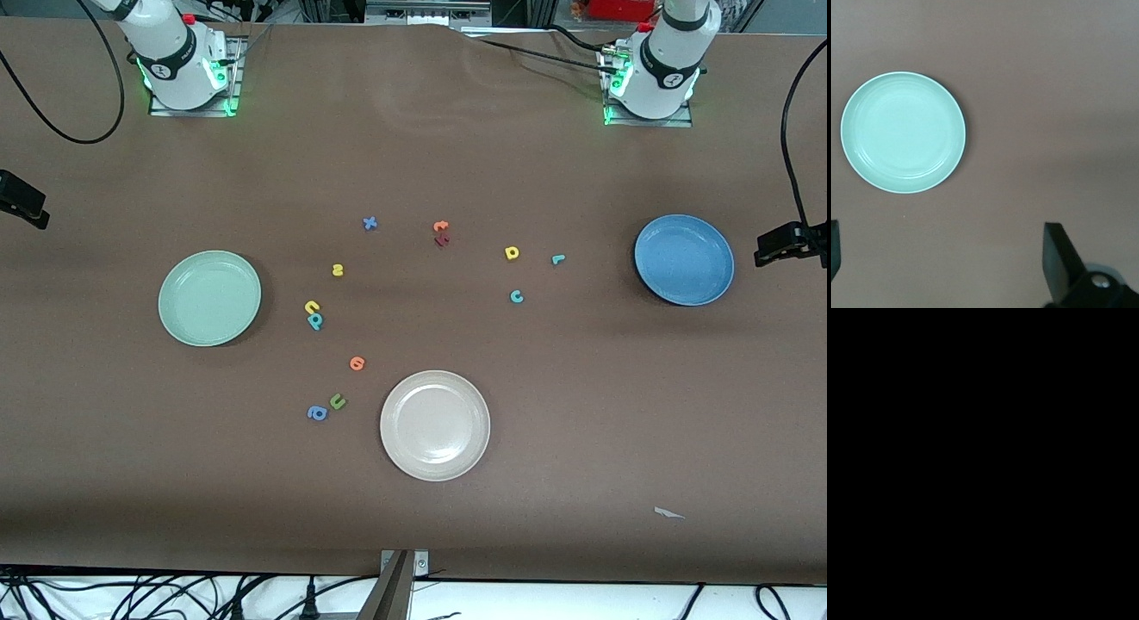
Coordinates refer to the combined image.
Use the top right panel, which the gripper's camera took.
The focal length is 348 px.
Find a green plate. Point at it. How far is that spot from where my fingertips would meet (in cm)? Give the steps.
Where the fingertips would meet: pixel (944, 230), depth ≈ 16.4 cm
Green plate: pixel (903, 132), depth ≈ 56.9 cm
Ahead = object depth - fingertip depth = 56.9 - 16.4 = 40.5 cm
Right of the fingertips ≈ -9.5 cm
Down from the fingertips ≈ -1.4 cm
Distance = sqrt(ahead^2 + right^2 + down^2) = sqrt(40.5^2 + (-9.5)^2 + (-1.4)^2) = 41.6 cm
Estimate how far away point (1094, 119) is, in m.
0.566
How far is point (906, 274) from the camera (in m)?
0.613
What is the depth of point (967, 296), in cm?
61.8
